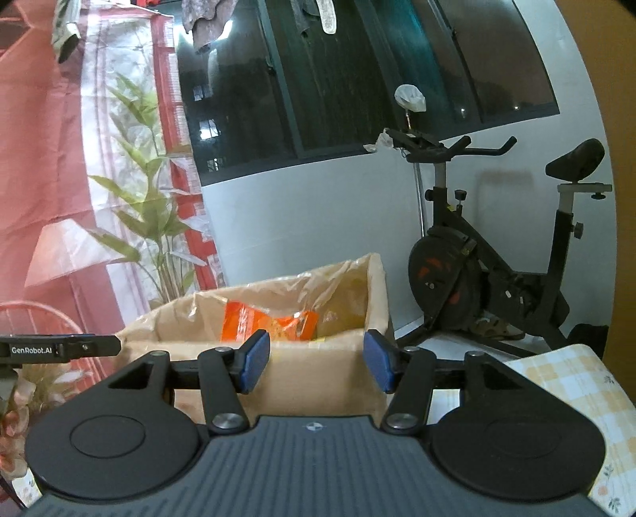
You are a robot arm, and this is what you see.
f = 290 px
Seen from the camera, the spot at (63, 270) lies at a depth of 47.3 cm.
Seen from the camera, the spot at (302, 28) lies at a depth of 96.3 cm.
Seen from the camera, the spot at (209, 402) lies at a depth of 6.3 cm.
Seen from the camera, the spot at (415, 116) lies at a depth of 152.9 cm.
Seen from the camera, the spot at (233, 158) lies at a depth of 132.1 cm.
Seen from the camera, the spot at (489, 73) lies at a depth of 101.8 cm.
